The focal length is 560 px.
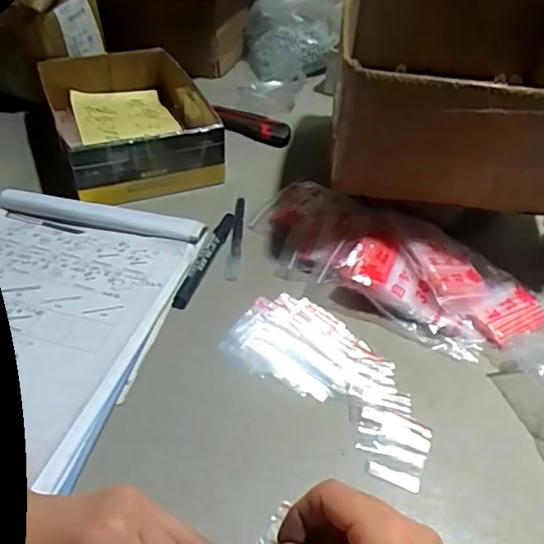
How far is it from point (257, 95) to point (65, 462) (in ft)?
1.958

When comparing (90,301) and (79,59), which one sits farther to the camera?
(79,59)

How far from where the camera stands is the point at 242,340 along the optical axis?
1.578 feet

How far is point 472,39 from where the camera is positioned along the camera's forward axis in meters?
0.698

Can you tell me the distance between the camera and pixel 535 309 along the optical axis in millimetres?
524

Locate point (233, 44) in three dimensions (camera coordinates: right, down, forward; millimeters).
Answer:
(-58, -346, 855)

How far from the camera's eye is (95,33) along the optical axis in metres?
0.742

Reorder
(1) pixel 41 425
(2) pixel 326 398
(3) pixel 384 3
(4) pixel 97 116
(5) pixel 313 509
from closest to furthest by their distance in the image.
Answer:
(5) pixel 313 509 < (1) pixel 41 425 < (2) pixel 326 398 < (3) pixel 384 3 < (4) pixel 97 116

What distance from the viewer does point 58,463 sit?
388mm

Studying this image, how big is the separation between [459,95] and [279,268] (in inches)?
8.79

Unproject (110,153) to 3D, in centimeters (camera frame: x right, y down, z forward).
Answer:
(-16.3, -12.0, 56.9)

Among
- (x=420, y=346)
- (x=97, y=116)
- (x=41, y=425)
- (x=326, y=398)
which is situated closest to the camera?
(x=41, y=425)

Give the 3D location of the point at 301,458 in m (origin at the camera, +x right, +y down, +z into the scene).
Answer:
(0.022, 0.136, 0.409)

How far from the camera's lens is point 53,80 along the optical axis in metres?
0.718

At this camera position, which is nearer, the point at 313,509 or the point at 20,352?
the point at 313,509

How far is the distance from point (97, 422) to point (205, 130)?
331 millimetres

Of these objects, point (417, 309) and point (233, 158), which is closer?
point (417, 309)

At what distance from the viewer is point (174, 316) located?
0.506 metres

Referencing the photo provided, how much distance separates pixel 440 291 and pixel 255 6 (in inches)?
22.96

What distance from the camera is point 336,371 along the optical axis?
1.526ft

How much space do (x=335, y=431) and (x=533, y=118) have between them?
29.8 centimetres

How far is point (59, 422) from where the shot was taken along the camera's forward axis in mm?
403

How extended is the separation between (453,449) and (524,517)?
0.063m
